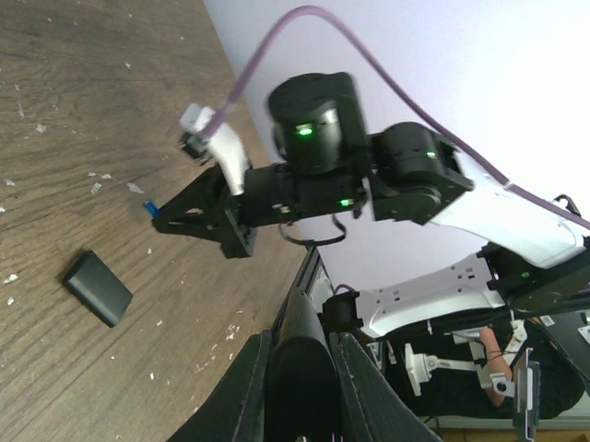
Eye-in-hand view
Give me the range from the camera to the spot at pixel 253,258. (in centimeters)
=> About 60.1 centimeters from the camera.
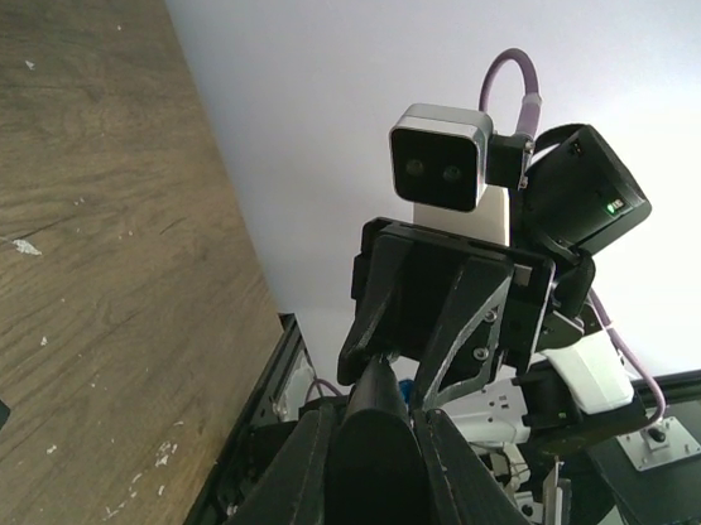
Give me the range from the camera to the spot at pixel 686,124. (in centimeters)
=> About 72.9 centimeters from the camera.
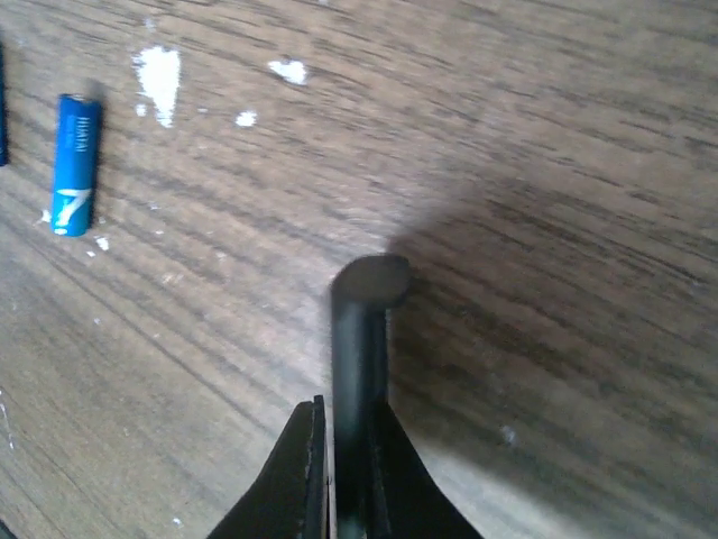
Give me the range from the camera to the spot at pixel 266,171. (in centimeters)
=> About 10.6 centimeters from the camera.
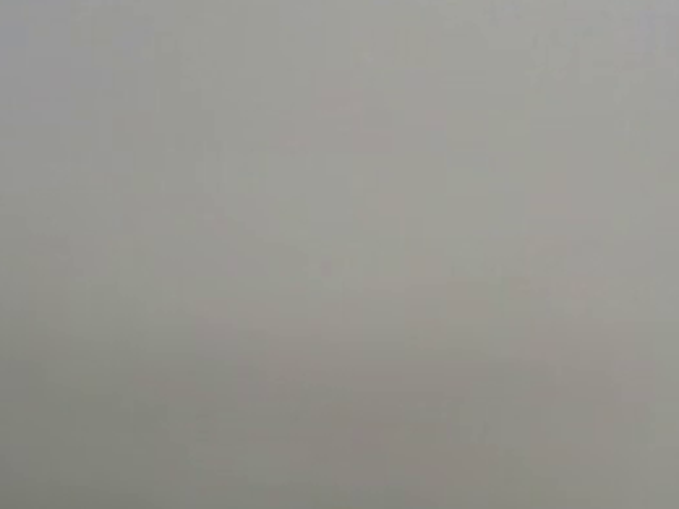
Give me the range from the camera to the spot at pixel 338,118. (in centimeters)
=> About 42.1 centimeters from the camera.
